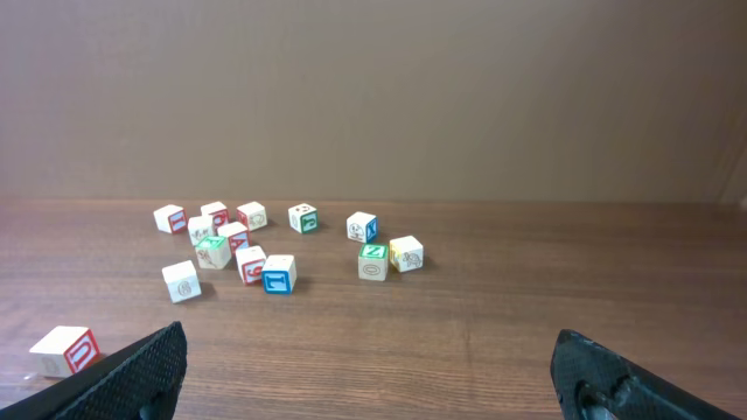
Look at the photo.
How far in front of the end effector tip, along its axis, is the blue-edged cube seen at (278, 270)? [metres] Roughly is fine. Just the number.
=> 0.27
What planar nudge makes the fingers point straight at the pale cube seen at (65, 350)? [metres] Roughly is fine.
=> left 0.25 / down 0.16
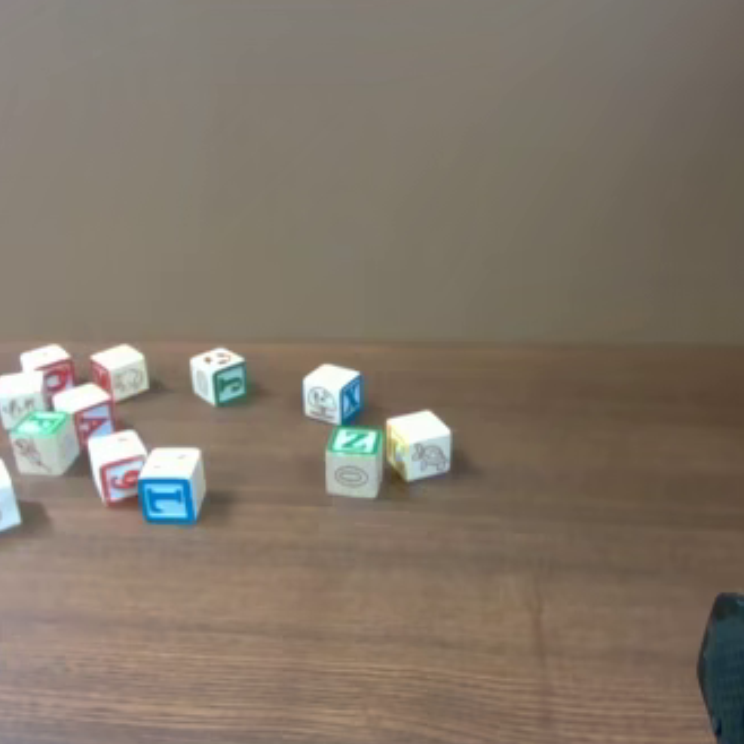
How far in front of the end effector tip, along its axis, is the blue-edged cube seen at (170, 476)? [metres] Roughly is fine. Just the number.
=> 0.27
